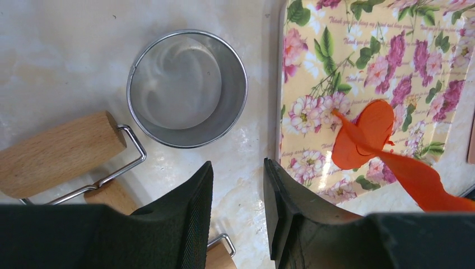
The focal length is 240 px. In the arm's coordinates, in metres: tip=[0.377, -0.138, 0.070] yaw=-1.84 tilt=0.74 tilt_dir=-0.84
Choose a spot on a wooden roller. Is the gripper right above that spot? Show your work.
Wooden roller: at (55, 156)
Spot straight below the gripper: (212, 142)
Gap right in the image ≈ -0.096 m
Gap up in the image ≈ 0.014 m (measured parallel to the ground, though from here the point appears below the landing spot)
Image right, in the arm's axes = (cos(yaw), sin(yaw)) = (cos(-1.84), sin(-1.84)) = (-0.266, -0.964)
Image up, in the arm's axes = (-sin(yaw), cos(yaw)) = (0.964, -0.266)
Move = gap right × image right + gap up × image up = -0.096 × (-0.266, -0.964) + 0.014 × (0.964, -0.266) = (0.039, 0.089) m
Goal = tip + move = (0.377, -0.138) + (0.039, 0.089) = (0.416, -0.049) m
Distance to move = √(0.039² + 0.089²) = 0.097 m
Lined up (within 0.02 m)? 0.097 ≥ 0.02, so no
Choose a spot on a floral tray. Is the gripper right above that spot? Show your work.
Floral tray: at (370, 50)
Spot straight below the gripper: (212, 142)
Gap right in the image ≈ 0.165 m
Gap up in the image ≈ 0.077 m
Image right, in the arm's axes = (cos(yaw), sin(yaw)) = (cos(-1.84), sin(-1.84)) = (-0.266, -0.964)
Image up, in the arm's axes = (-sin(yaw), cos(yaw)) = (0.964, -0.266)
Move = gap right × image right + gap up × image up = 0.165 × (-0.266, -0.964) + 0.077 × (0.964, -0.266) = (0.030, -0.180) m
Goal = tip + move = (0.377, -0.138) + (0.030, -0.180) = (0.407, -0.318) m
Distance to move = √(0.030² + (-0.180)²) = 0.182 m
Lined up (within 0.02 m)? 0.182 ≥ 0.02, so no
